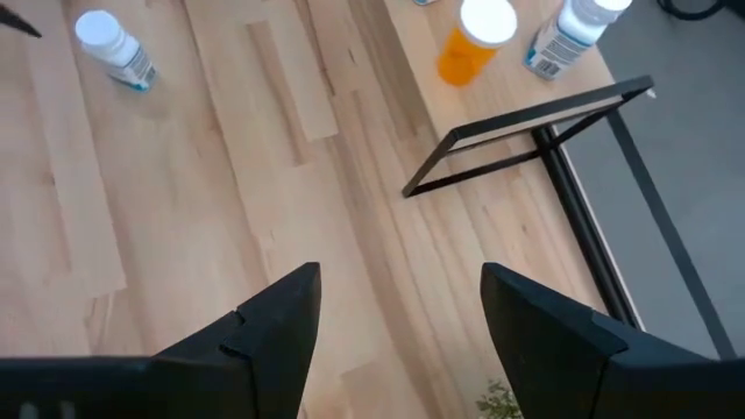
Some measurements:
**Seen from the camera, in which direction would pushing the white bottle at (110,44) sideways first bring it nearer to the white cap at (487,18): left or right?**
Right

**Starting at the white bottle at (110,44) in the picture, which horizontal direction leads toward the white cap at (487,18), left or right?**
Right

